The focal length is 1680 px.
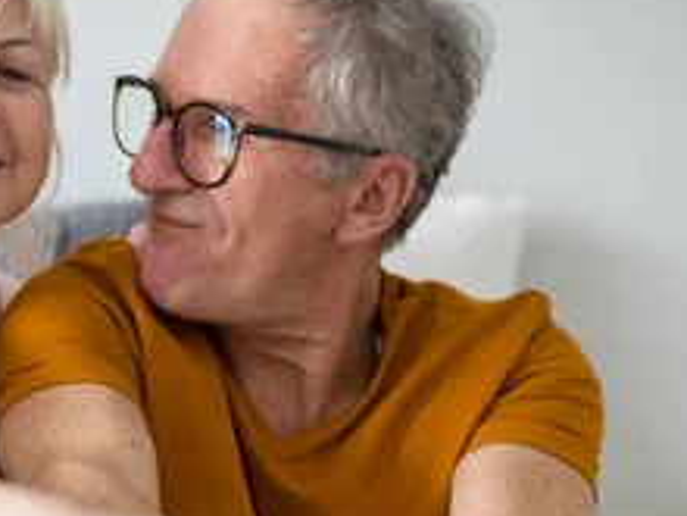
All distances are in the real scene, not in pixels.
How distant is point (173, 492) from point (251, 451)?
9 cm

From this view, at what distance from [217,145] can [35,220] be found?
19.3 inches

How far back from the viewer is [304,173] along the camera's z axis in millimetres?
1490

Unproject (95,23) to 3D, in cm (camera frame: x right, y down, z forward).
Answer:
(-38, -35, 256)

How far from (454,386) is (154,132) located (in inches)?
13.7

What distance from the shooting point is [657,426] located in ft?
8.68

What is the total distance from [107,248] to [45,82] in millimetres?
178

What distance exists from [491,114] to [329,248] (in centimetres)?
114

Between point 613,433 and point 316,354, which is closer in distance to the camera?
point 316,354

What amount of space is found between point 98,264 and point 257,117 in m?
0.19

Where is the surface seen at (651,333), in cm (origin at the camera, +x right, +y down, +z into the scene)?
(47, 12, 265)

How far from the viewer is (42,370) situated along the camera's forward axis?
4.24 ft

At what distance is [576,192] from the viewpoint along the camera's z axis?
8.65ft

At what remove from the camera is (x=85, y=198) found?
256 cm

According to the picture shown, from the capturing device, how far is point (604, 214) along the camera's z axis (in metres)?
2.64

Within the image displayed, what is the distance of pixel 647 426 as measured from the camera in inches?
104

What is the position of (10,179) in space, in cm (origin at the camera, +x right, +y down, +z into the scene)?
(-27, -6, 135)

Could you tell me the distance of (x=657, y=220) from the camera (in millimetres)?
2651

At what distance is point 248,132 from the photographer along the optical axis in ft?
4.81
